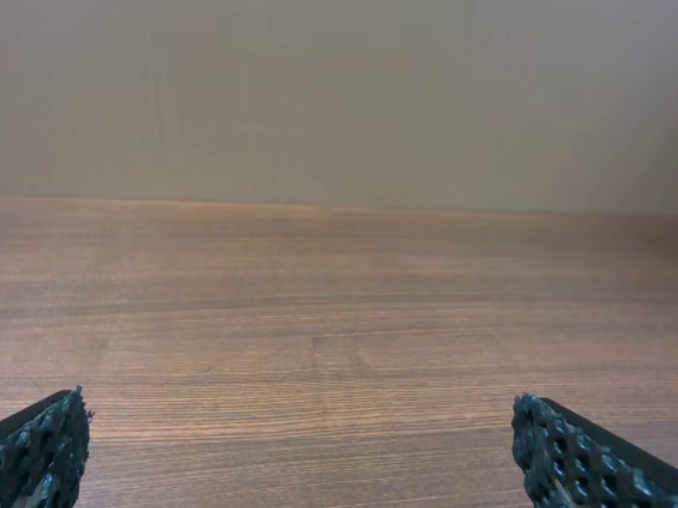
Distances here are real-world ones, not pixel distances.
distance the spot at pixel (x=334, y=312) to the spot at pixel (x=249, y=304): 79mm.
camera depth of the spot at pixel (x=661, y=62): 638mm.
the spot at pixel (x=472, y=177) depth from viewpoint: 668mm.
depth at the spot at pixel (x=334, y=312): 427mm.
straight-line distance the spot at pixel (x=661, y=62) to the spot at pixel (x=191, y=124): 628mm.
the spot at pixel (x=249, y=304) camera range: 421mm.
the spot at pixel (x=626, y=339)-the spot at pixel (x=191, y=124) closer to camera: The spot at pixel (x=626, y=339).
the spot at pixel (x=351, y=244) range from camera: 548mm.
